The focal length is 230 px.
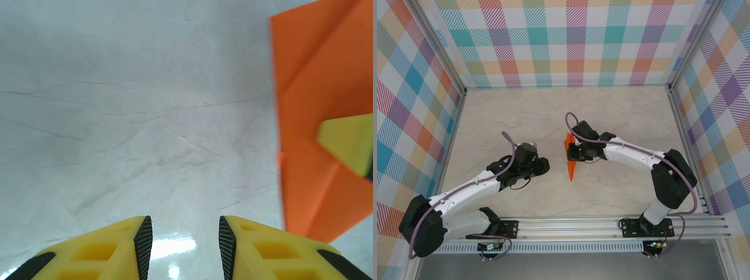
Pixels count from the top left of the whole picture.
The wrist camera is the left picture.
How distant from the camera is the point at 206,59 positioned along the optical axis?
0.218 meters

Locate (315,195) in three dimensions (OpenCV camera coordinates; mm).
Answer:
(94, 39, 162)

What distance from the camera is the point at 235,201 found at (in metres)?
0.229

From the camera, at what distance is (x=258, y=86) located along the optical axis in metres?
0.251

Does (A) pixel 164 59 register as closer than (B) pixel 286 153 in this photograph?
No

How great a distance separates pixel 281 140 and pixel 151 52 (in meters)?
0.125

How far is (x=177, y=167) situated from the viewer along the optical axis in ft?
0.650

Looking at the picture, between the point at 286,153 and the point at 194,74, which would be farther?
the point at 194,74

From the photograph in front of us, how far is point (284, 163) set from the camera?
16.8 cm

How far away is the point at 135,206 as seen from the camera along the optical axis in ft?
0.590

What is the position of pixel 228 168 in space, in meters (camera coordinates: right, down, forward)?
(0.045, 0.027, 0.226)

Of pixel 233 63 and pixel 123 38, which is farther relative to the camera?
pixel 233 63

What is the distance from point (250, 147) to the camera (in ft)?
0.792

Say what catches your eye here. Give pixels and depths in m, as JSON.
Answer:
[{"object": "paper", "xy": [314, 117], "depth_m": 0.155}]

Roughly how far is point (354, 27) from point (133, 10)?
0.157 m

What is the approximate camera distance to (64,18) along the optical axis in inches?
6.29

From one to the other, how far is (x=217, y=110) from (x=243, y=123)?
35 mm

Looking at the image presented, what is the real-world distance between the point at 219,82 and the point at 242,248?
185 mm
